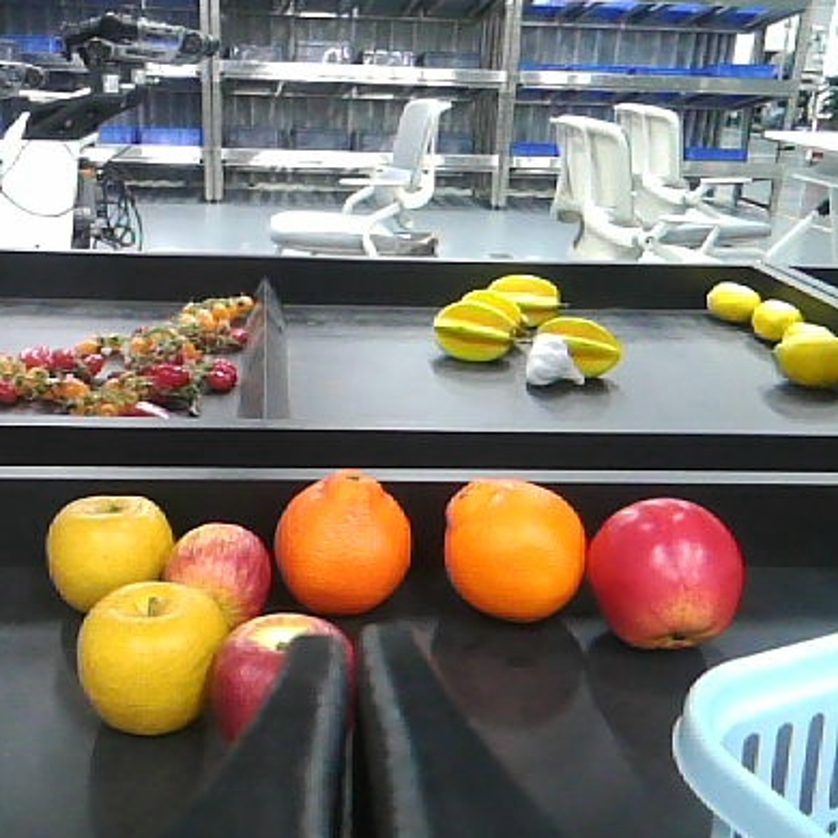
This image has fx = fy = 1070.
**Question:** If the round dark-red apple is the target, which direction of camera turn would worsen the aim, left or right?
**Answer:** left

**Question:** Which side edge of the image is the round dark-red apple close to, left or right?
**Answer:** right

